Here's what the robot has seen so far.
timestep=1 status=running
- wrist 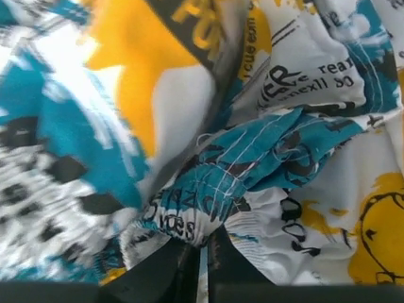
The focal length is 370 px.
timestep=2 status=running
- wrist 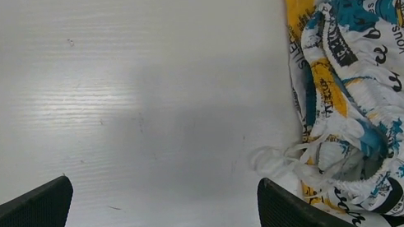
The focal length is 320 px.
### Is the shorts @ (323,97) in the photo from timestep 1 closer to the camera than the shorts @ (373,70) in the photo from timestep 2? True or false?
True

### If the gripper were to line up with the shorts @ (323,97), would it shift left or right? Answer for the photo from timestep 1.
Right

